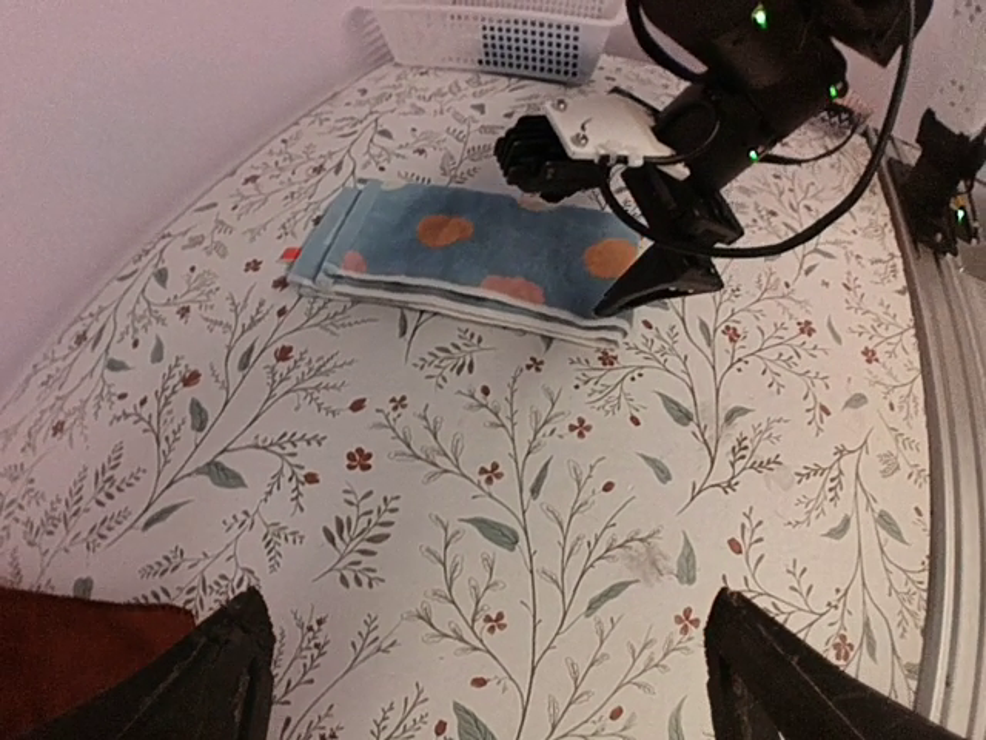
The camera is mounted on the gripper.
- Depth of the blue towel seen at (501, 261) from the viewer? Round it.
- About 38 cm
